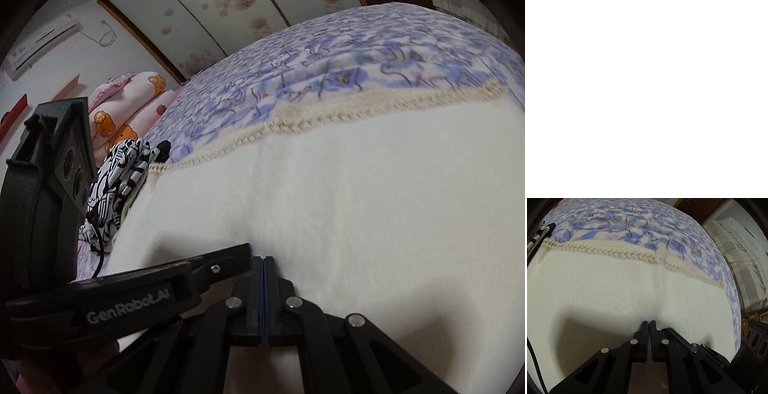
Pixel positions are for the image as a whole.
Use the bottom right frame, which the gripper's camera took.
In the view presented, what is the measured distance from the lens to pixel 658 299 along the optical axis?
14.3 centimetres

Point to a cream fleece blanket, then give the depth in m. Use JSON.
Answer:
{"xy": [617, 291], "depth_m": 0.124}

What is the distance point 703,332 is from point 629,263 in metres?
0.194

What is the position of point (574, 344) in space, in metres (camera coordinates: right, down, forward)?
(-0.091, 0.056, 0.080)

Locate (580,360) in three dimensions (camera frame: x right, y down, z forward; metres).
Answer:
(-0.084, 0.076, 0.075)

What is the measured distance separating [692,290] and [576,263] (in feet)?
0.740

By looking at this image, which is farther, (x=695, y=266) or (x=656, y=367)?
(x=695, y=266)

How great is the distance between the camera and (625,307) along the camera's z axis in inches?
4.77

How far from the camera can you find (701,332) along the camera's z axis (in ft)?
0.515

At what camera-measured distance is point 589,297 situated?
10.7 centimetres

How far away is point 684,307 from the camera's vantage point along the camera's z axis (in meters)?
0.157

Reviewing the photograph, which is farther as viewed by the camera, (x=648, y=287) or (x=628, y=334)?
(x=648, y=287)

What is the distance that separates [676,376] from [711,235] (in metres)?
1.637

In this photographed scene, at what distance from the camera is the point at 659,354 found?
65 mm

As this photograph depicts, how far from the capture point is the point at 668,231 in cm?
24.4

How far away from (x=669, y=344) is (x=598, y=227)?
0.274 meters

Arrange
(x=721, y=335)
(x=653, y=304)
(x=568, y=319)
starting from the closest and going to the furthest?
(x=568, y=319) < (x=653, y=304) < (x=721, y=335)

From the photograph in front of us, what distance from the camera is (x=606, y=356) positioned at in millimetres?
57
